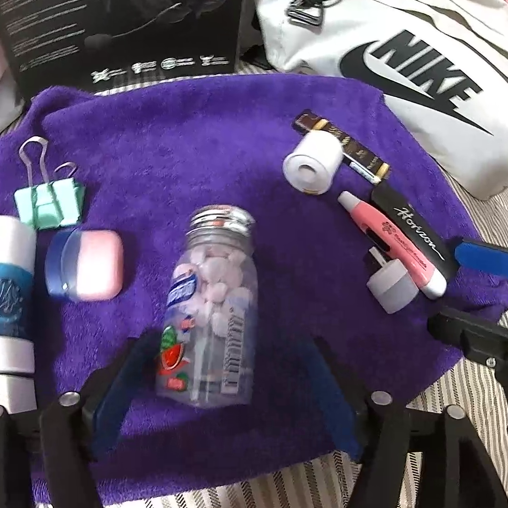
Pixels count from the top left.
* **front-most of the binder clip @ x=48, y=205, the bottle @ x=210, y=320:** bottle
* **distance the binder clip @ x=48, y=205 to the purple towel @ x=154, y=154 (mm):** 75
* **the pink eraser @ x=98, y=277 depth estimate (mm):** 117
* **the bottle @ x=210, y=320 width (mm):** 35
